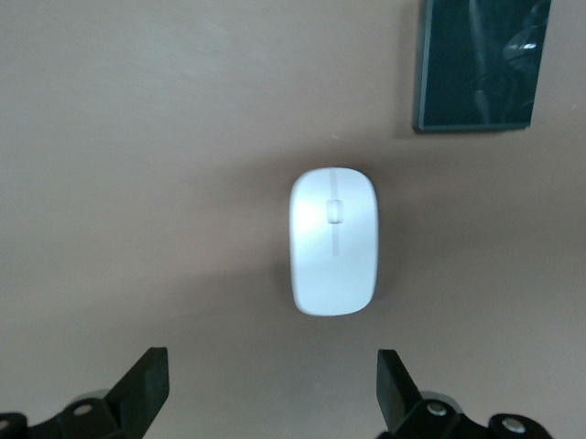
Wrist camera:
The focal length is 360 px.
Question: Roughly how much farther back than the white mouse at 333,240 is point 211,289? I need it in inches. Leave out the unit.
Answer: 1.9

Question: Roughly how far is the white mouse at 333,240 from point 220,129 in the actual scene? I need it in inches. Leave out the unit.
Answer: 4.5

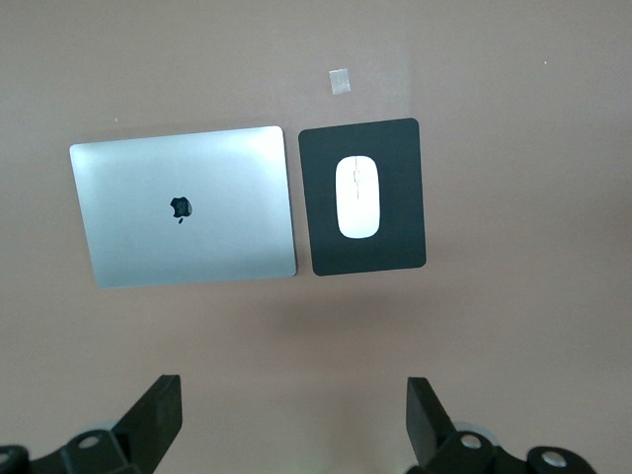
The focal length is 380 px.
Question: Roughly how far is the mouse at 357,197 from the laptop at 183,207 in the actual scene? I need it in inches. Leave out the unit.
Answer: 9.8

